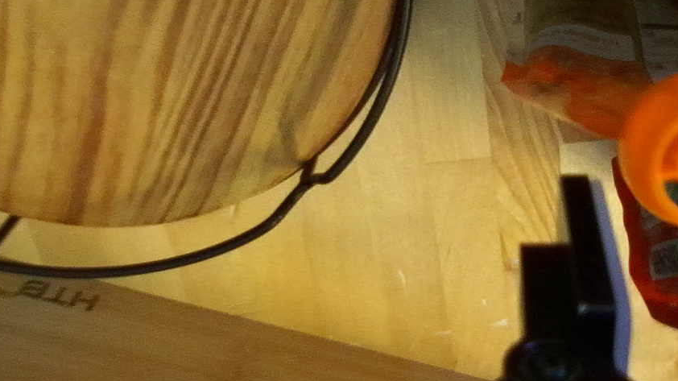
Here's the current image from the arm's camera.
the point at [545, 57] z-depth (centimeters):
22.9
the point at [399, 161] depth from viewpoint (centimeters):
35.3
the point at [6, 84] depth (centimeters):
32.6
